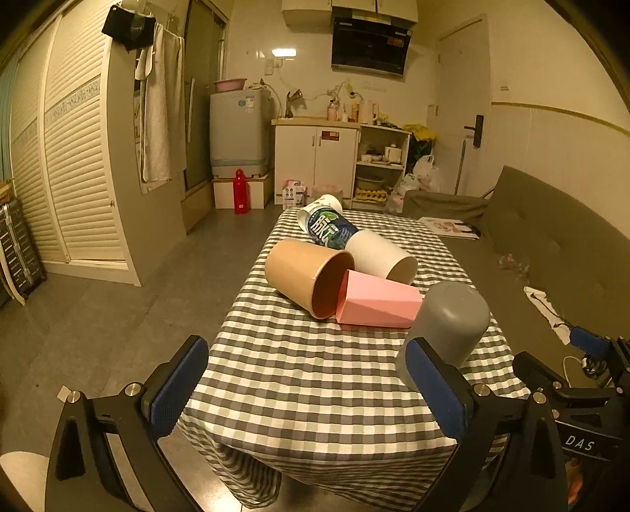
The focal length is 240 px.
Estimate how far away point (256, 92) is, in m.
1.539
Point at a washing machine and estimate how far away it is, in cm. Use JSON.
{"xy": [238, 132], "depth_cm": 172.3}
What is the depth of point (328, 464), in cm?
15.9
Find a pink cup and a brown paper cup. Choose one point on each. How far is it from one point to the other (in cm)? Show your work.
Pink cup: at (376, 301), depth ≈ 25.6 cm
Brown paper cup: at (307, 275), depth ≈ 26.2 cm
Offset in the image plane ≈ 8.0 cm
Depth offset = 26.2 − 25.6 = 0.6 cm
Distance = √(offset in the image plane² + depth offset²) = √(8.0² + 0.6²) = 8.0 cm
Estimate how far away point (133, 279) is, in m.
1.084
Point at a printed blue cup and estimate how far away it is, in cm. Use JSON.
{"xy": [326, 226], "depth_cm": 40.4}
